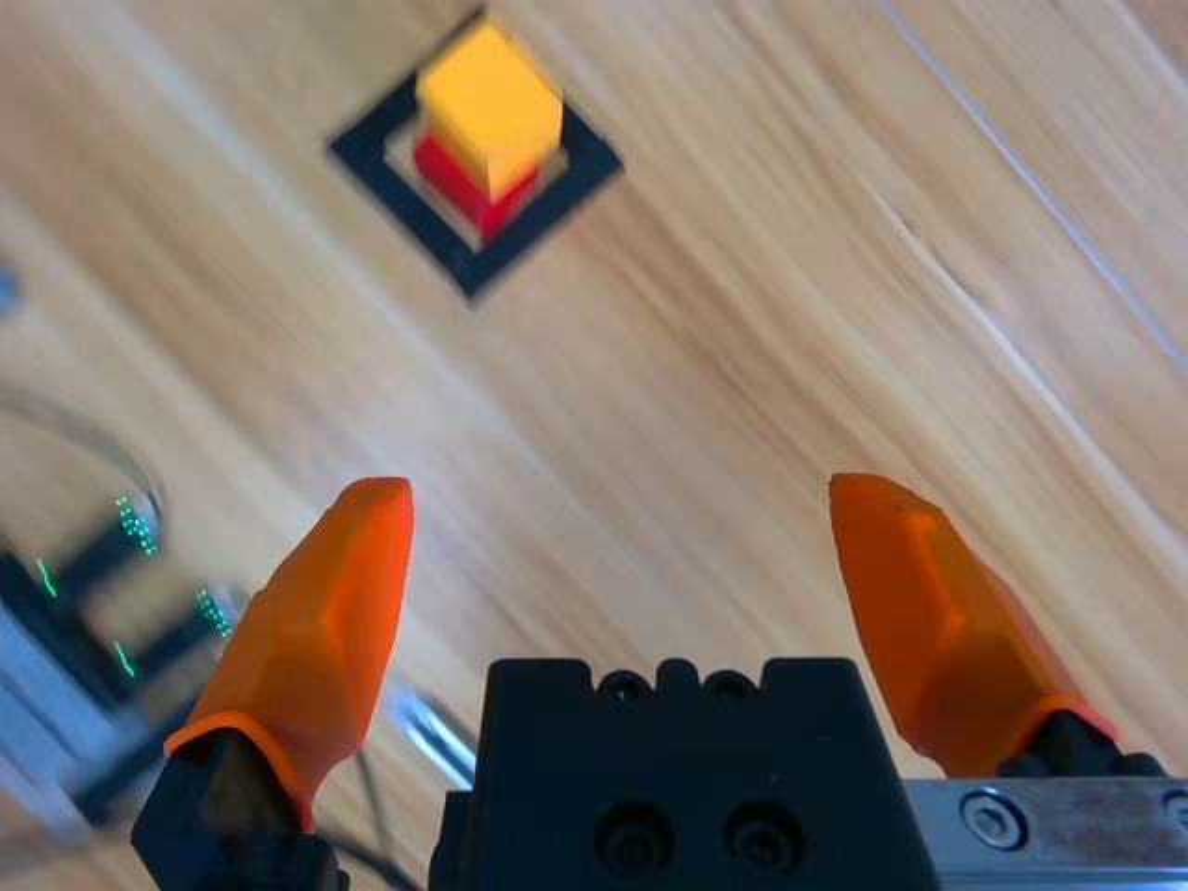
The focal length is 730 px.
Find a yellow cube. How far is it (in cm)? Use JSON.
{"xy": [485, 97], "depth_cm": 26.8}
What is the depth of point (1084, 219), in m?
0.38
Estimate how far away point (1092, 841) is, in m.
0.07
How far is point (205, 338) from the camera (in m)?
0.33
